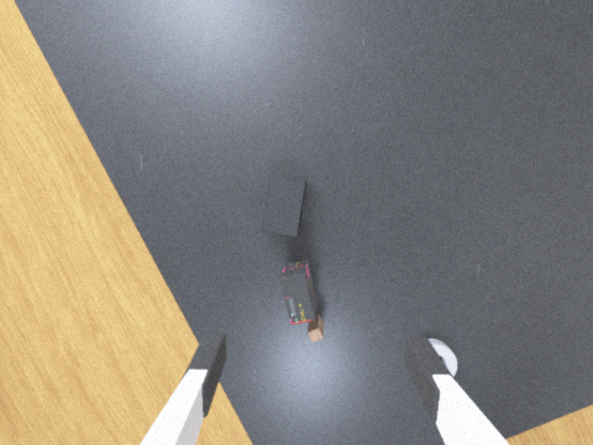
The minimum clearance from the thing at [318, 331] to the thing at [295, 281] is 21 mm.
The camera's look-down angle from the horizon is 83 degrees.
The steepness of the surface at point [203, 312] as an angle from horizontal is 0 degrees.
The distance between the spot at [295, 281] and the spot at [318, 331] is 85 mm.
